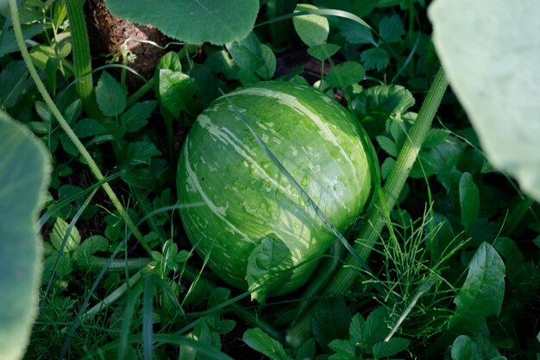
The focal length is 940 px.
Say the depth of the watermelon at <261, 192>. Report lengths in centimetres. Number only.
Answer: 88.7
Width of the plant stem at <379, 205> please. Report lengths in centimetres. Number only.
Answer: 1.7
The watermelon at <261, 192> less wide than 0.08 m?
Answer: no
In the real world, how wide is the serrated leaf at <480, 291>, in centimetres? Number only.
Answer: 3.9
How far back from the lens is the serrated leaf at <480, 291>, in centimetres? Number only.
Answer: 88.8
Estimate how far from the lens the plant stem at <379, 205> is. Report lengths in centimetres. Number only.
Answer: 92.4
